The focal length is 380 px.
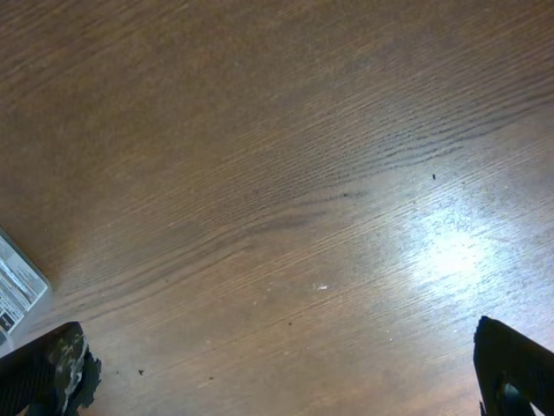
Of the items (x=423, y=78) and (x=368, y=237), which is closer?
(x=423, y=78)

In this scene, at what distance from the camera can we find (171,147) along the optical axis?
26.2 cm

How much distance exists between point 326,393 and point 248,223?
0.19 meters

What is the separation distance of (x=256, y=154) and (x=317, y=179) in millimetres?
49

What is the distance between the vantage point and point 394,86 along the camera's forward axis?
0.26m

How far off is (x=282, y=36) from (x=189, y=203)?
0.437 feet

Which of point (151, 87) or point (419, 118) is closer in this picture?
point (151, 87)

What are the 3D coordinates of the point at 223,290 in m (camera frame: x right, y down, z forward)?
(-0.044, 0.068, 0.307)

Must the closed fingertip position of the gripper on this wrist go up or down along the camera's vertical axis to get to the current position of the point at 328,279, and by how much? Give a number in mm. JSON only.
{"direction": "down", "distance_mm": 24}

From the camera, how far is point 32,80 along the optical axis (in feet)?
0.78

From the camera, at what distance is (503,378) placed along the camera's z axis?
0.277 ft

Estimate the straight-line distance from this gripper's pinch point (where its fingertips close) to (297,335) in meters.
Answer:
0.25

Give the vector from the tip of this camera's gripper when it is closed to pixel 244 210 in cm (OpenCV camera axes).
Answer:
(-2.2, -3.2, 18.9)

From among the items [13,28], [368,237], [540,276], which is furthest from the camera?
[540,276]

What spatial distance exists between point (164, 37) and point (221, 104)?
0.179 feet

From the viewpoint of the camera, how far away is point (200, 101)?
25.3 cm

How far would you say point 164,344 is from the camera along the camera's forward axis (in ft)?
1.05

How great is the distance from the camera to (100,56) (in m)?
0.24

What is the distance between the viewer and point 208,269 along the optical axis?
0.981ft

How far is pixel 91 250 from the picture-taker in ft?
0.93

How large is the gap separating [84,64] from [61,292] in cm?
17.8

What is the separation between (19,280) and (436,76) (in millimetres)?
324

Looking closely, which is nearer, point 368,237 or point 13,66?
point 13,66

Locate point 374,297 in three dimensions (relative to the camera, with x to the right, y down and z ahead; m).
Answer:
(0.083, 0.076, 0.322)

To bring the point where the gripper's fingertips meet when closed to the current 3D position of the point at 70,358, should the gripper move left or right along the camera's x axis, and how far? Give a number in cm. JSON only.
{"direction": "left", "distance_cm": 4.5}

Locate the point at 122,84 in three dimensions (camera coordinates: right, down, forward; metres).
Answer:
(-0.102, -0.082, 0.244)

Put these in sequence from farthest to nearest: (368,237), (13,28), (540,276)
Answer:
(540,276), (368,237), (13,28)
